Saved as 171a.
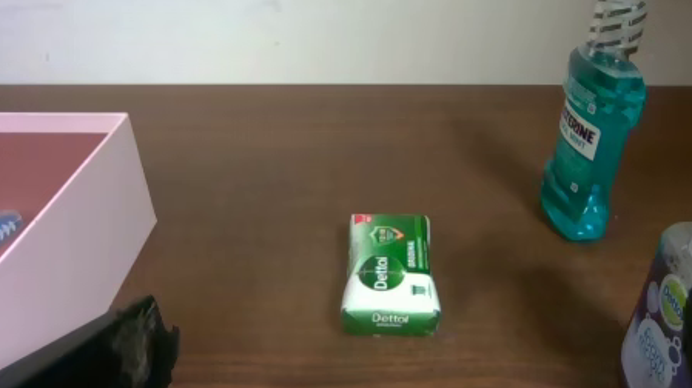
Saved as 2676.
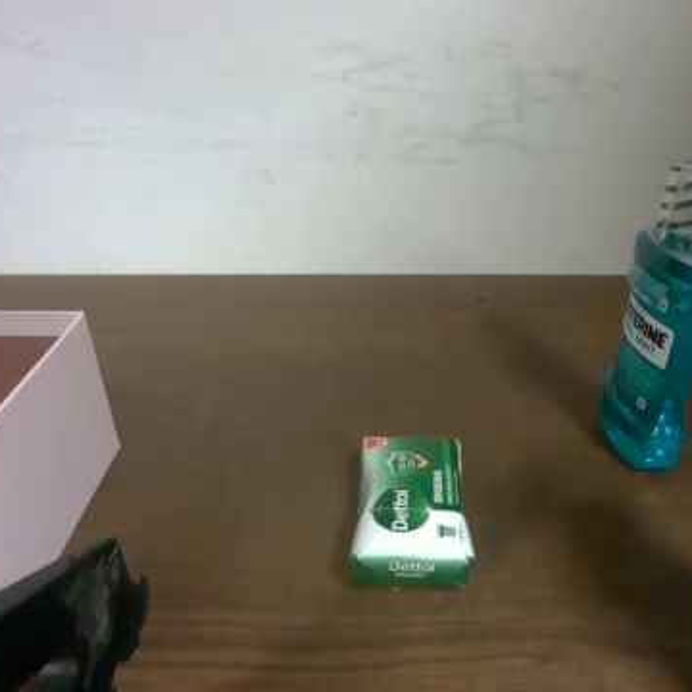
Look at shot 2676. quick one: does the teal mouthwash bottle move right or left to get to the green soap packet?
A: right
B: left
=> B
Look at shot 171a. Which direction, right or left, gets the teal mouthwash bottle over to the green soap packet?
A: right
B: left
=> B
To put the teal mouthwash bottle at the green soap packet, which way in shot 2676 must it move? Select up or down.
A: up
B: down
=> B
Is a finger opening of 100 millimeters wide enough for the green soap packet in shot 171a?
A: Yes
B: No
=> A
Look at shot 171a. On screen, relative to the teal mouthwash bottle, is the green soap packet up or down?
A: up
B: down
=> B
